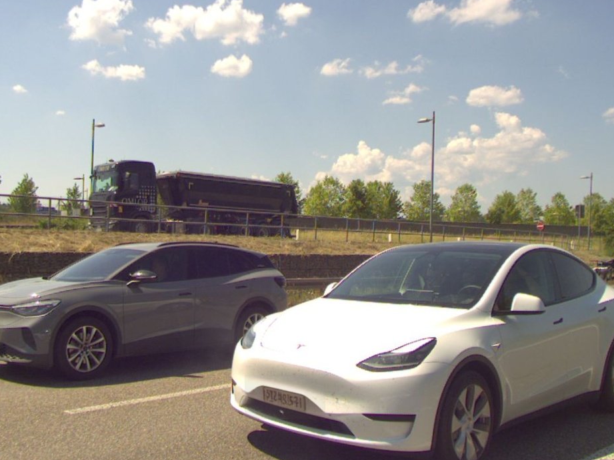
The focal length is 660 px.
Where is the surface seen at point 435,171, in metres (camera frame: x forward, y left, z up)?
(33.92, -6.17, 2.76)

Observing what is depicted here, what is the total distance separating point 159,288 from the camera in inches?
322

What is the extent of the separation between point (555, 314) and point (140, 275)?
4673 millimetres

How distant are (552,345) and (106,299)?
4.74m

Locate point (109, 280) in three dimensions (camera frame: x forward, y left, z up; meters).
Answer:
(8.04, 2.48, -0.61)

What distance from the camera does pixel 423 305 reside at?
5.34m

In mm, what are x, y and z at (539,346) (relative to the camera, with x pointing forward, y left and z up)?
(5461, -1790, -879)

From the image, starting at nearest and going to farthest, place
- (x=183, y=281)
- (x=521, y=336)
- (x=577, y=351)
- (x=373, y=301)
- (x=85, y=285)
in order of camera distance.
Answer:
(x=521, y=336) → (x=373, y=301) → (x=577, y=351) → (x=85, y=285) → (x=183, y=281)

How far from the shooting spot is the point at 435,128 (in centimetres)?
3396

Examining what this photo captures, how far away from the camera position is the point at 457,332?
4.76m

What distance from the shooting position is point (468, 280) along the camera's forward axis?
7.76 meters

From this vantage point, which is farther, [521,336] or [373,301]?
[373,301]

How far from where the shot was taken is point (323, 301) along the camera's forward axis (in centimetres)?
604

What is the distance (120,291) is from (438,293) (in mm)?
3856

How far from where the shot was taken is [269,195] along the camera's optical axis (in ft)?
112

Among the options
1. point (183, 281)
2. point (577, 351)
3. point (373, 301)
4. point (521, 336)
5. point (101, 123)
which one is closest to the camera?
point (521, 336)

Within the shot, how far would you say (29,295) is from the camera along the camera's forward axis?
25.3 ft

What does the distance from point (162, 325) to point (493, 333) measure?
4.52 meters

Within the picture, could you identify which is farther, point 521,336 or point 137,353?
point 137,353

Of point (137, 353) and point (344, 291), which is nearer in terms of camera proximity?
point (344, 291)

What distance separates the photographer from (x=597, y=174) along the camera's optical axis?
58.7m

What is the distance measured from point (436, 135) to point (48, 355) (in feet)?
94.6

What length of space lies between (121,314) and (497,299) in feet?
15.2
